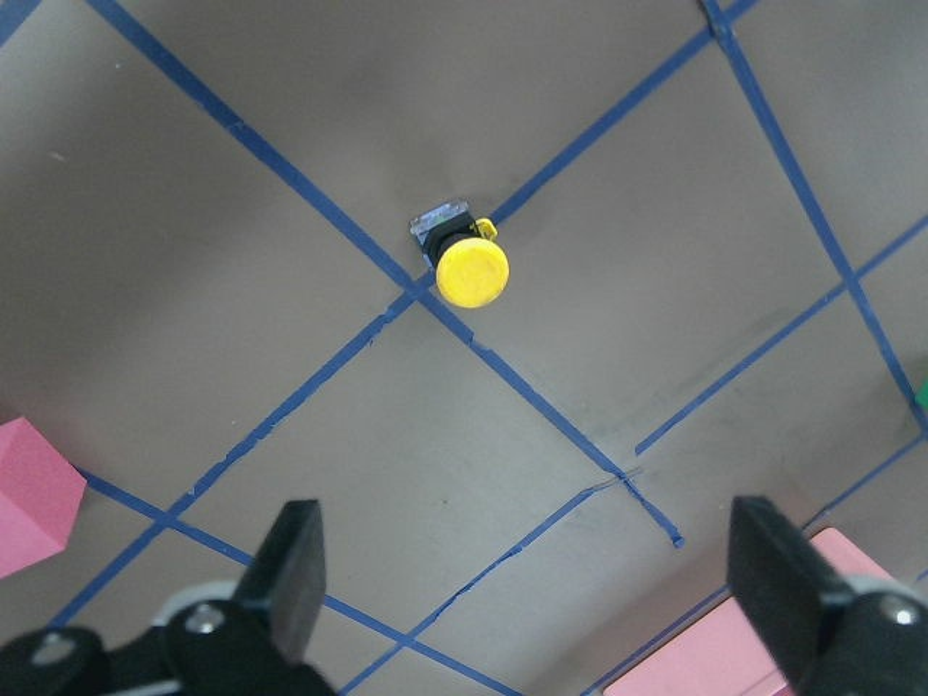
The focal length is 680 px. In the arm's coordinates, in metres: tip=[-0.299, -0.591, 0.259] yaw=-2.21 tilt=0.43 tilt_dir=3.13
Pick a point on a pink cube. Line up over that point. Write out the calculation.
Pink cube: at (39, 486)
Where the gripper would land: (377, 174)
Gap right in the picture ~ -0.214 m
Gap up in the picture ~ -0.148 m
Picture right, in the arm's axes = (cos(yaw), sin(yaw)) = (cos(-2.21), sin(-2.21)) = (-0.597, -0.803)
Picture up, in the arm's axes = (-sin(yaw), cos(yaw)) = (0.803, -0.597)
Move = gap right * picture right + gap up * picture up = -0.214 * (-0.597, -0.803) + (-0.148) * (0.803, -0.597) = (0.009, 0.260) m
Target = tip + move = (-0.299, -0.591) + (0.009, 0.260) = (-0.290, -0.331) m
Distance to move = sqrt(0.009**2 + 0.260**2) = 0.260 m
Lined up before the move (within 0.02 m)? 0.260 >= 0.02, so no
